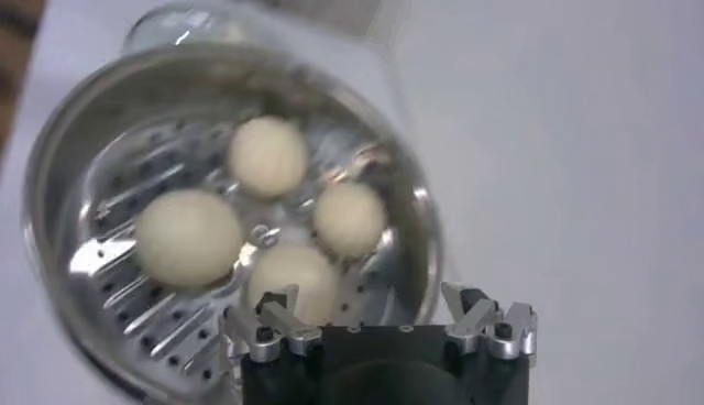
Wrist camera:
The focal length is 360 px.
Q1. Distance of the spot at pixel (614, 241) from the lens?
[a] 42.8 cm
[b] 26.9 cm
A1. a

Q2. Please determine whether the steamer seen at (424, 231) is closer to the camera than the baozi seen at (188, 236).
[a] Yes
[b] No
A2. b

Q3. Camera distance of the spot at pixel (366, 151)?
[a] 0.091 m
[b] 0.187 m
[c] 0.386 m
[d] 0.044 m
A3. c

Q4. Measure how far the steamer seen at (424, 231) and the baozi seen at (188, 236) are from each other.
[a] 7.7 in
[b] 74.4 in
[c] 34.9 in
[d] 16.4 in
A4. a

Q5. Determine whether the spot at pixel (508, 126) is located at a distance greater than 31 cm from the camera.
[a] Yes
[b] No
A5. a

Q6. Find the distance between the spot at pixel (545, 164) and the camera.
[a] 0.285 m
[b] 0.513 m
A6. b

